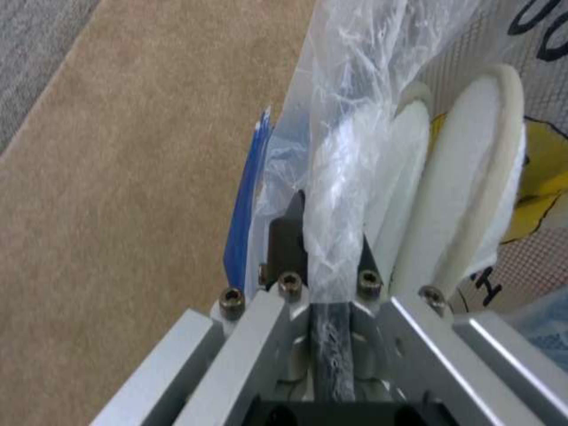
sensor-to-slippers at (467,178) distance: 145 mm
farther object (the spot at pixel (63,368) | the spot at pixel (181,47)): the spot at pixel (181,47)
the spot at pixel (184,244) range from camera: 409 mm
the spot at pixel (524,89) depth value: 168 mm
the spot at pixel (180,155) or the spot at pixel (274,96) nearer camera: the spot at pixel (180,155)
point-to-point distance the spot at pixel (274,96)–the slippers at (467,178): 421 mm
